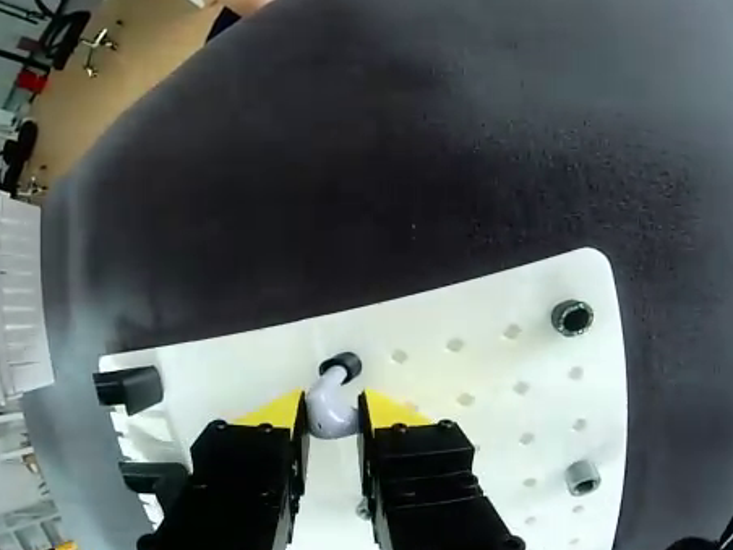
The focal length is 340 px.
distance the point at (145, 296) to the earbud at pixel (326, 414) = 15.7 centimetres.
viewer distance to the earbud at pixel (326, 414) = 8.2 centimetres.
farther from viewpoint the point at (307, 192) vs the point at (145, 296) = The point at (145, 296).
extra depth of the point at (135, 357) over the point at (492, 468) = 6.6 centimetres.
